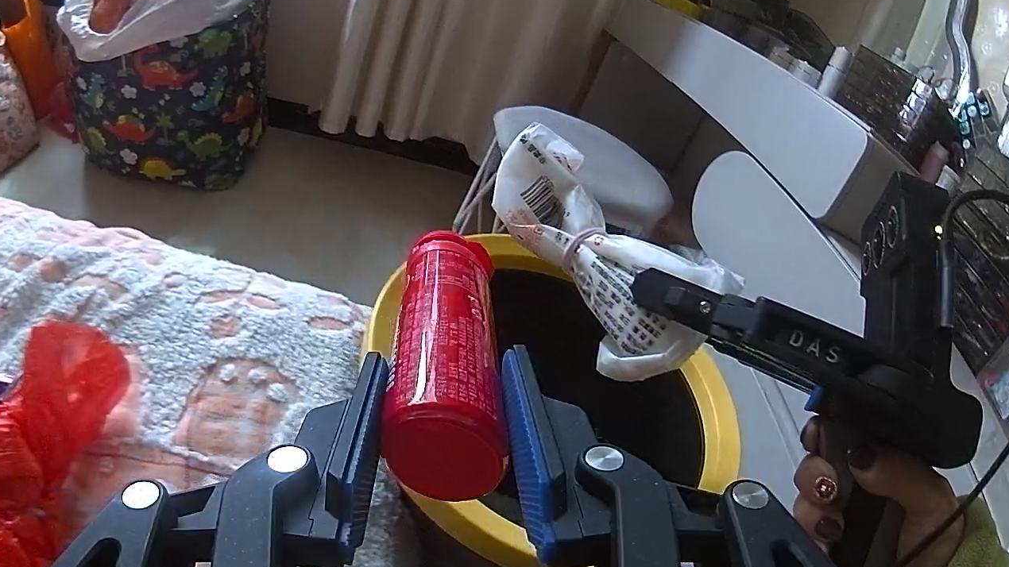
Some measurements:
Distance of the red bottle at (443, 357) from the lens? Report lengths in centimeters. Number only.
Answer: 11.2
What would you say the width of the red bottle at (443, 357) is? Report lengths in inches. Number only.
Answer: 1.0
